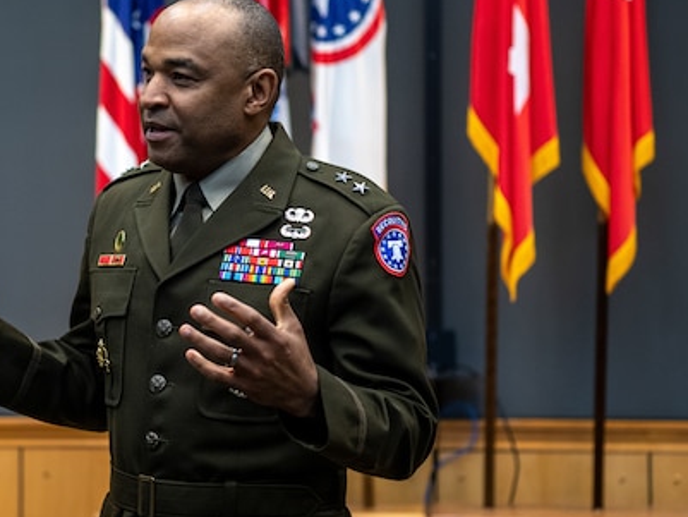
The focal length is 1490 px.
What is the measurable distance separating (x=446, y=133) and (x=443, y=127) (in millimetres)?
20

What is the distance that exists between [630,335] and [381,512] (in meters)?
1.00

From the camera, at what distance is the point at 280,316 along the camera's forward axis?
5.53 ft

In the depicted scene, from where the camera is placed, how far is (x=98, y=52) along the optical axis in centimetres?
470

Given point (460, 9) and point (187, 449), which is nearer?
point (187, 449)

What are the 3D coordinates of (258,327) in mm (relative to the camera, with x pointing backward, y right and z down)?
(-1628, -94, 75)

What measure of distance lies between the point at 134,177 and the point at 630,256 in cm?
234

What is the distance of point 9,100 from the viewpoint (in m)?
4.71

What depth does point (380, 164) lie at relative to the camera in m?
4.22

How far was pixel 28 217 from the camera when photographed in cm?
471

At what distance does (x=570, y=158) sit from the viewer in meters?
4.68

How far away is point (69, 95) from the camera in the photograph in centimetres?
470

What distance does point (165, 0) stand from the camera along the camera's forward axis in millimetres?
4586

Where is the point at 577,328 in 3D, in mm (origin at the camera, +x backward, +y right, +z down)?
(-4686, 715, 216)

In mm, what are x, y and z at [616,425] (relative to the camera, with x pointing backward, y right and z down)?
(-4631, 823, 504)

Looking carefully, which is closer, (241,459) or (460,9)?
(241,459)

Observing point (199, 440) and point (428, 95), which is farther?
point (428, 95)

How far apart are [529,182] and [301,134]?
798 mm

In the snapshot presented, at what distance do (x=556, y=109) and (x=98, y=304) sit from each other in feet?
9.39

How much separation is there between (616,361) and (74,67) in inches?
75.9

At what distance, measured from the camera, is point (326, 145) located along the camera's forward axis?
4205 mm
